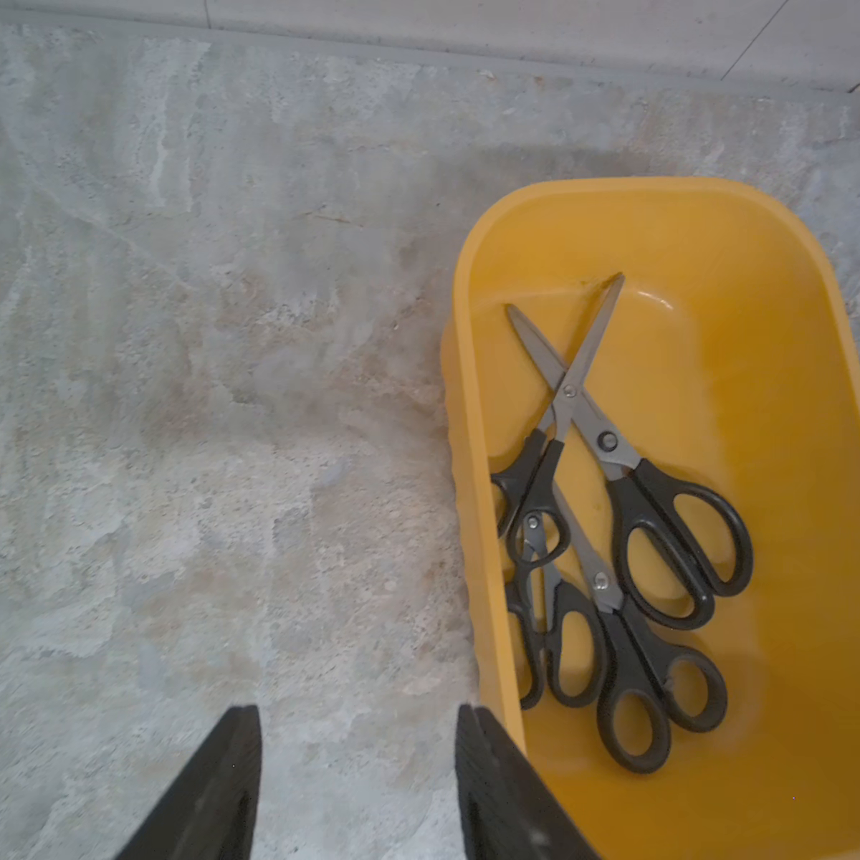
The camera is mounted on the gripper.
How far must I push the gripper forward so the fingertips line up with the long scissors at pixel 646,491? ~13.7 cm
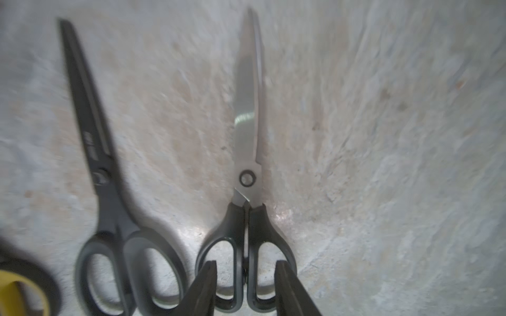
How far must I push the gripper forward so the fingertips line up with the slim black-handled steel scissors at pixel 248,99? ~4.4 cm
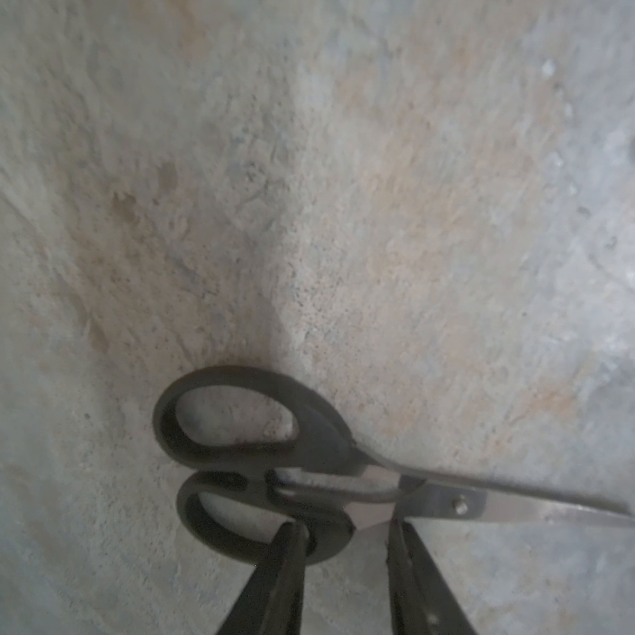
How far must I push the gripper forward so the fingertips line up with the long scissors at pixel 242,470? ~0.5 cm
